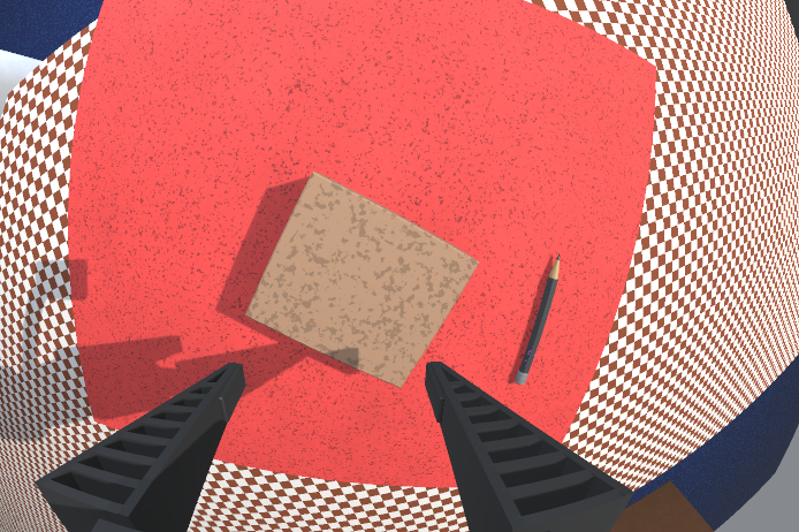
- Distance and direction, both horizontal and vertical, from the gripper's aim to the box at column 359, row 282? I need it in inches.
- Approximately 0.5 inches to the right and 1.2 inches up.
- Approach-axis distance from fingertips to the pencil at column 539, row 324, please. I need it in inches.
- Looks like 2.6 inches.
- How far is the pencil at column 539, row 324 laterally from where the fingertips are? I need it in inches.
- 5.1 inches to the right or so.
